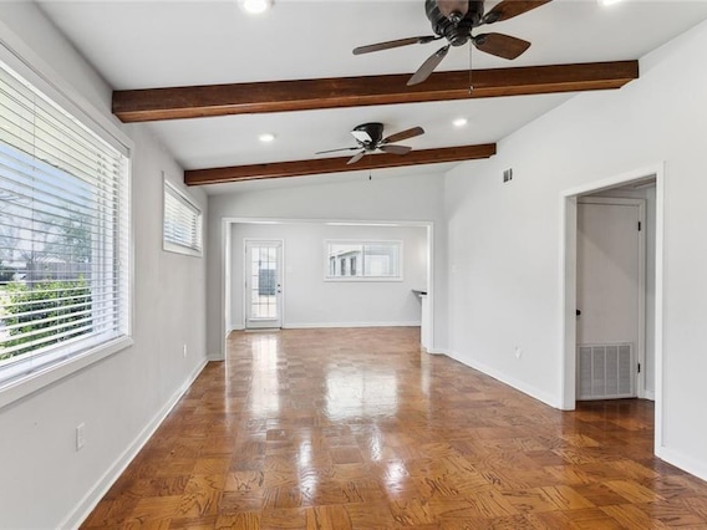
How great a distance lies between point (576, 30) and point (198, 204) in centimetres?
437

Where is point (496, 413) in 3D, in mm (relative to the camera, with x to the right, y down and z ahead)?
(1284, 1344, 3789)

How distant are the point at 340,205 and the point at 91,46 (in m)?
4.40

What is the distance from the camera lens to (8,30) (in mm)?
1534

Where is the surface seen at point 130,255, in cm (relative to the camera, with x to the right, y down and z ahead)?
(-152, -6, 279)

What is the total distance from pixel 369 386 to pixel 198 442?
2.05 meters

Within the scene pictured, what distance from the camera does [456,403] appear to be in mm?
4053

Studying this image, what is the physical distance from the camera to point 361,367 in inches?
217

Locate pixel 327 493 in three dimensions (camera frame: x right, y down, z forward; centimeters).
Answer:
(-15, 131, 239)

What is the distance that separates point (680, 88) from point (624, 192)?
1.58 meters

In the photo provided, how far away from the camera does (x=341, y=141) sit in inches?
170

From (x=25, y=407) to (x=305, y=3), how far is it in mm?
2162

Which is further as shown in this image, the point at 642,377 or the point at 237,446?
the point at 642,377

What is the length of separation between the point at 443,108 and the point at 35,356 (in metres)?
3.49

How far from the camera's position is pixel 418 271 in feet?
31.3

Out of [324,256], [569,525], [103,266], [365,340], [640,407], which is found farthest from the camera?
[324,256]

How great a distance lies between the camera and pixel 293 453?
2.89m

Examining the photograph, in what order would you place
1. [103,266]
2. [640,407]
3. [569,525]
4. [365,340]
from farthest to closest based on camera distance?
1. [365,340]
2. [640,407]
3. [103,266]
4. [569,525]

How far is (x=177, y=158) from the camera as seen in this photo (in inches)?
162

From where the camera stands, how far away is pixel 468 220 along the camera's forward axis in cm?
575

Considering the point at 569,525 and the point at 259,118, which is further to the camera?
the point at 259,118

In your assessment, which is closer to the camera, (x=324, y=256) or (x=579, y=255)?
(x=579, y=255)

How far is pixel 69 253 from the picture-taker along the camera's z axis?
210 cm
